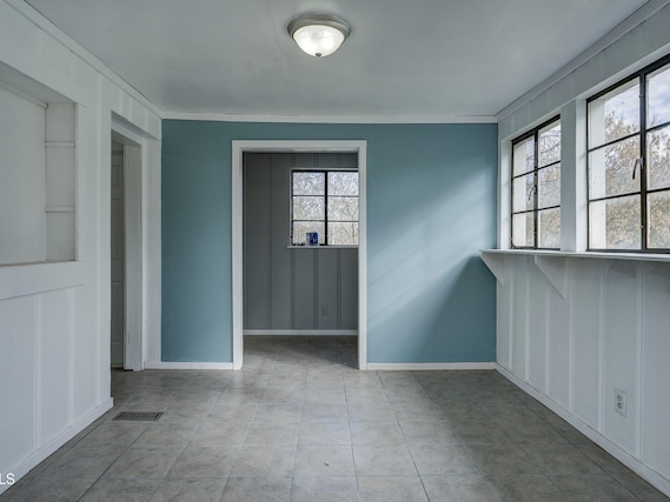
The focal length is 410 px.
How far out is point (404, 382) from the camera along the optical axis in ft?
12.1

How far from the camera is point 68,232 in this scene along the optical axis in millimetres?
2610

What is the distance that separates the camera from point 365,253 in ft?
13.3

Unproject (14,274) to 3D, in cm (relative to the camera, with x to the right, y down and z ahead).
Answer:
(-164, 12, 206)

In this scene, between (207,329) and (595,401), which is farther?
(207,329)

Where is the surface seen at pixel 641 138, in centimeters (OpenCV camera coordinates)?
(172, -64, 232)

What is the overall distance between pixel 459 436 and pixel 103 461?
2146mm

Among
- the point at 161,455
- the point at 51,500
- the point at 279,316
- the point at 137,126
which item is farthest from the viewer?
the point at 279,316

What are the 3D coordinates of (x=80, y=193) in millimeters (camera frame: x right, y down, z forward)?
(-1648, -374, 2617)

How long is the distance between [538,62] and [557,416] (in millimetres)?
2508

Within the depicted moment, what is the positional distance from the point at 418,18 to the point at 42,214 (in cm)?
258

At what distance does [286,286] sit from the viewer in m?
5.64

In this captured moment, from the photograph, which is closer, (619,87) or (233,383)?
(619,87)

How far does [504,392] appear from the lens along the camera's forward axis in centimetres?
344

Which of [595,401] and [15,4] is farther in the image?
[595,401]

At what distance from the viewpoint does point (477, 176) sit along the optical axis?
4.07 meters

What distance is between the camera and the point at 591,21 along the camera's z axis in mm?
2316

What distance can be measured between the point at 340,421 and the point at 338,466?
23.0 inches

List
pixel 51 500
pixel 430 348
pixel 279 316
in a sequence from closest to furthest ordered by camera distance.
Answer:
pixel 51 500 → pixel 430 348 → pixel 279 316

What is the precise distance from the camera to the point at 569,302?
9.30 feet

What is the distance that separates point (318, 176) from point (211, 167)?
195 centimetres

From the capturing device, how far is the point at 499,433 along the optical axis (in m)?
2.68

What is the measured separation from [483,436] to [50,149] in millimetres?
3334
